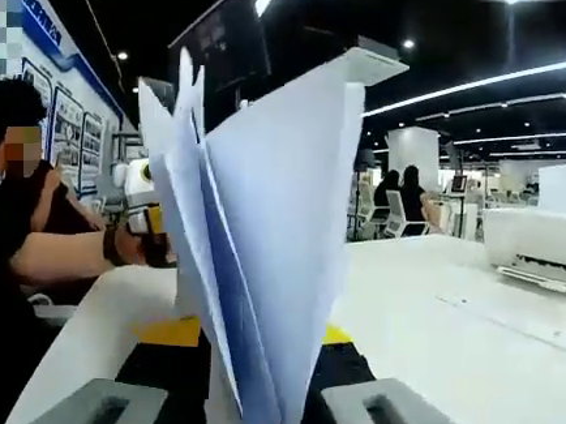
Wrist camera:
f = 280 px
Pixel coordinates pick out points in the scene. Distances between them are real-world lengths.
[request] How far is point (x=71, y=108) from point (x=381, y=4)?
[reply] ~3.67 metres.
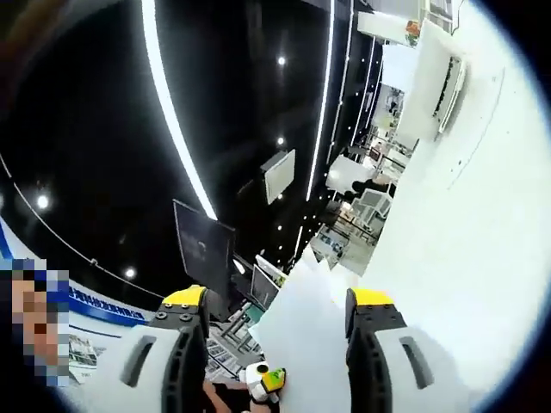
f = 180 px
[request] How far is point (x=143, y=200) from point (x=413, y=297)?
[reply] ~2.55 metres.
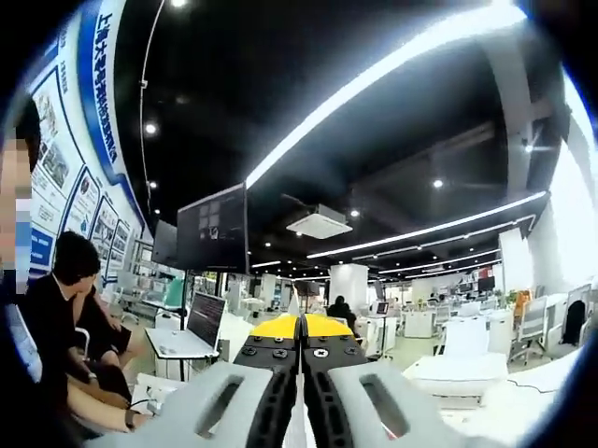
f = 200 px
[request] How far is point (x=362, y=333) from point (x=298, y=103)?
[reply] ~3.56 metres.
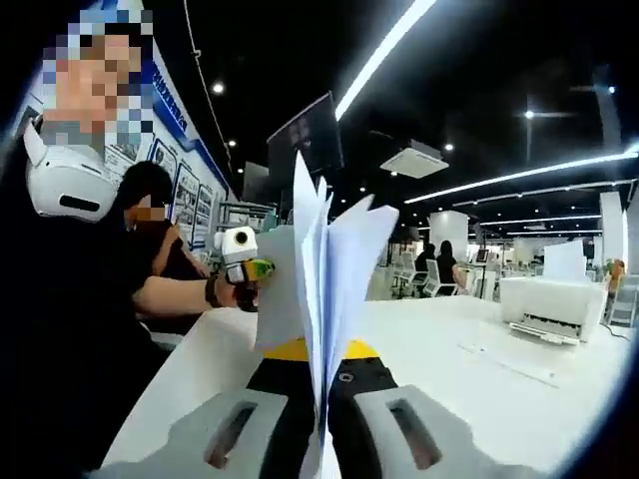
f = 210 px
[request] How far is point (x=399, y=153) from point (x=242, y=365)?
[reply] ~3.39 metres.
